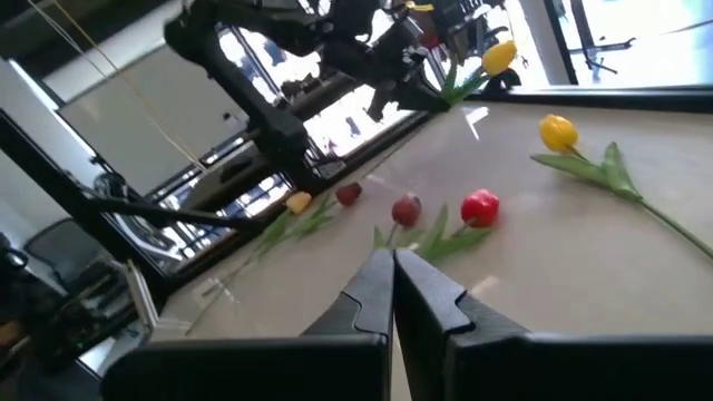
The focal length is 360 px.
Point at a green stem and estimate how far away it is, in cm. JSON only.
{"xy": [647, 205], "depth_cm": 28.1}
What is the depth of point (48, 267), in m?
2.886
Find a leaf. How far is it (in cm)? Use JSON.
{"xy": [568, 163], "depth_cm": 36.0}
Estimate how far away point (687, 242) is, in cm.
24.4
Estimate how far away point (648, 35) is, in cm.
255.5
